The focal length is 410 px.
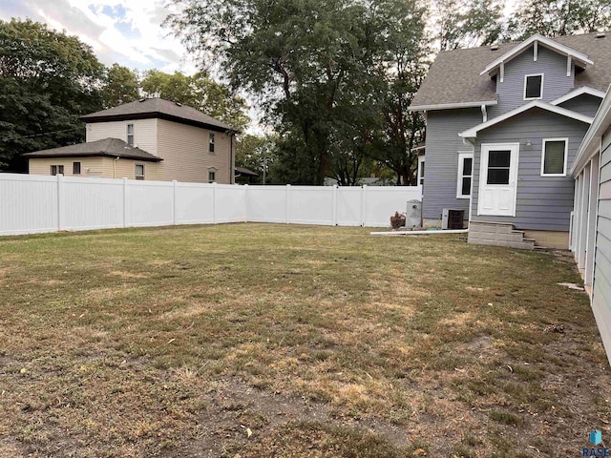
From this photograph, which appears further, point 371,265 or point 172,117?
point 172,117

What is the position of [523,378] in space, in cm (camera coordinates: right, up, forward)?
(149, -102, 283)

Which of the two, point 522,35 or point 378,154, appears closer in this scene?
point 522,35

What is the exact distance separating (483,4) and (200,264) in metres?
23.4

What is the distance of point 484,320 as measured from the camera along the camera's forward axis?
405 cm

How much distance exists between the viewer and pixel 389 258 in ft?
25.0

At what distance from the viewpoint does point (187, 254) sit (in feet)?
25.6

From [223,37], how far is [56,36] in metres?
15.6

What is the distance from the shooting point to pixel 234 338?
11.3 feet

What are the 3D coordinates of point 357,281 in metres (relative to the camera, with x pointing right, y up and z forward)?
(0.71, -0.72, 5.61)

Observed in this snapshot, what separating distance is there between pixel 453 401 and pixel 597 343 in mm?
1856

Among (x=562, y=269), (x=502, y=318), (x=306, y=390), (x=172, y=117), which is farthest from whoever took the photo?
(x=172, y=117)

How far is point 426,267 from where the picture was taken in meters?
6.75

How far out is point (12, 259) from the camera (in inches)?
276

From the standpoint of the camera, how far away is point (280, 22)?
2009 centimetres

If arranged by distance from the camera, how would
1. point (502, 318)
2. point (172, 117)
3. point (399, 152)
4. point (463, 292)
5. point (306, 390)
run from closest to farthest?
1. point (306, 390)
2. point (502, 318)
3. point (463, 292)
4. point (172, 117)
5. point (399, 152)

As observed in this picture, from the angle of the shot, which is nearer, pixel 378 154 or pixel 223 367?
pixel 223 367

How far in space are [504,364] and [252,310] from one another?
2.33 metres

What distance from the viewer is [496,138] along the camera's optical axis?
9.73 metres

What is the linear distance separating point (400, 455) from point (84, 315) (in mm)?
3280

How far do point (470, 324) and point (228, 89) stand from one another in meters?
20.8

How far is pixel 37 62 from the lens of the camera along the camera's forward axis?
2788 centimetres

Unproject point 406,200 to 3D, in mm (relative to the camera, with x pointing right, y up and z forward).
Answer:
(3728, 1042, 15273)
